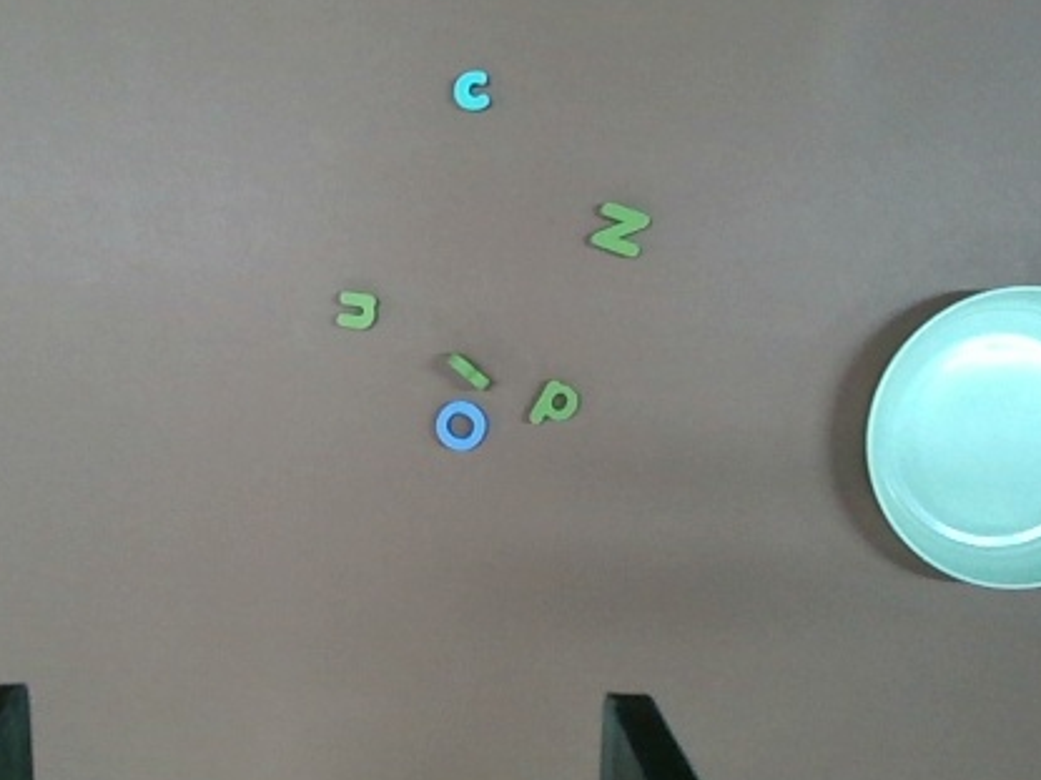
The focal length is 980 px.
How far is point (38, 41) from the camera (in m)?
0.648
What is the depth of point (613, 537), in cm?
66.4
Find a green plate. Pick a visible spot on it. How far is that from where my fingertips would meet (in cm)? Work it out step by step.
Where the fingertips would meet: at (318, 739), depth ≈ 16.4 cm
Green plate: at (1019, 425), depth ≈ 64.6 cm
Forward = object depth - fingertip depth = 64.6 - 16.4 = 48.2 cm
Right of the fingertips ≈ 44.0 cm
Down from the fingertips ≈ -2.7 cm
Straight-line distance = √(forward² + right² + down²) = √(48.2² + 44.0² + (-2.7)²) = 65.3 cm
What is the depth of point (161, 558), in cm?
67.2
